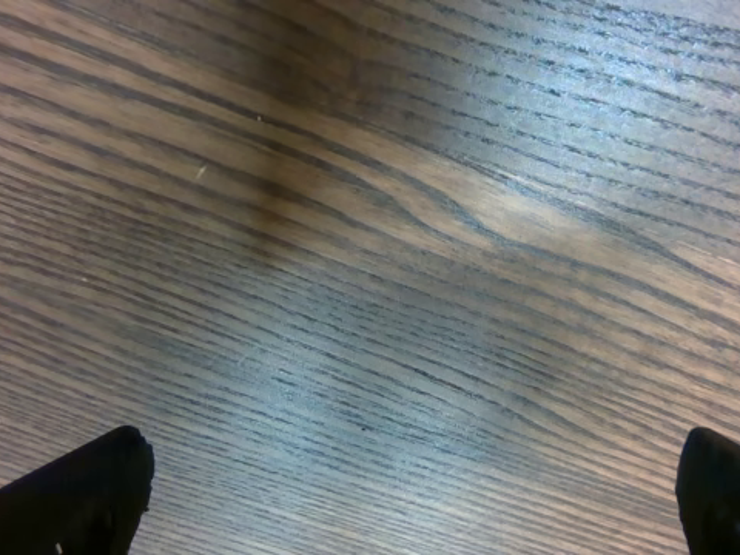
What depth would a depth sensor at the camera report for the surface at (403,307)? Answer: ~0.133 m.
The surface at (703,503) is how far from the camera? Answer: ~0.075 m.
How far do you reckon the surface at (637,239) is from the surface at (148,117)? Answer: ~0.123 m.
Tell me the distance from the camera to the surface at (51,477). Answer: ~0.076 m.
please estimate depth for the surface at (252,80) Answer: ~0.117 m.
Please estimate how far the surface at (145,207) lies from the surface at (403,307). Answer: ~0.070 m.
